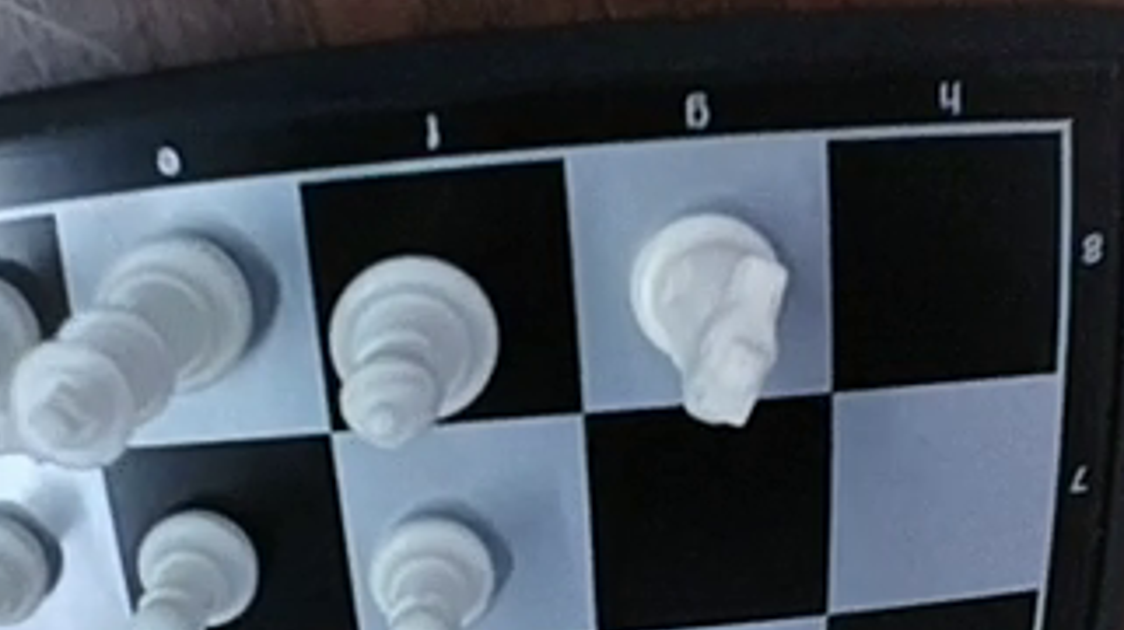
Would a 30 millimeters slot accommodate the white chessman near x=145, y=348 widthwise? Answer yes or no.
Yes
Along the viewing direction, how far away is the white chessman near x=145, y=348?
Around 118 millimeters.
